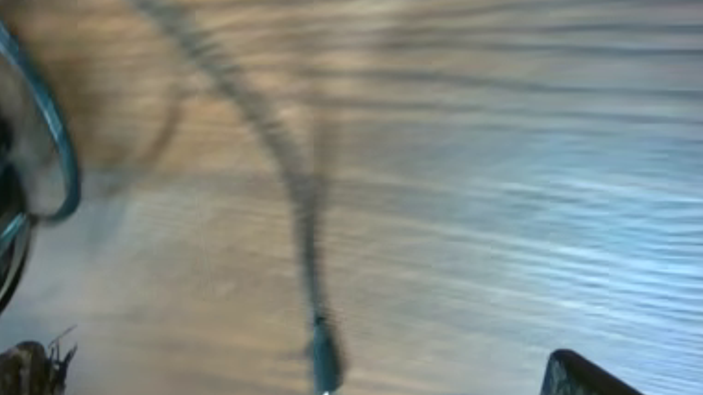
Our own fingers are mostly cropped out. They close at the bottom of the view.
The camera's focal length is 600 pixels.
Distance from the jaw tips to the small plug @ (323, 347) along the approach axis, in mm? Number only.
121
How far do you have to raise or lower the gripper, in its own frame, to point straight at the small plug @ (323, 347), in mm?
down by 103
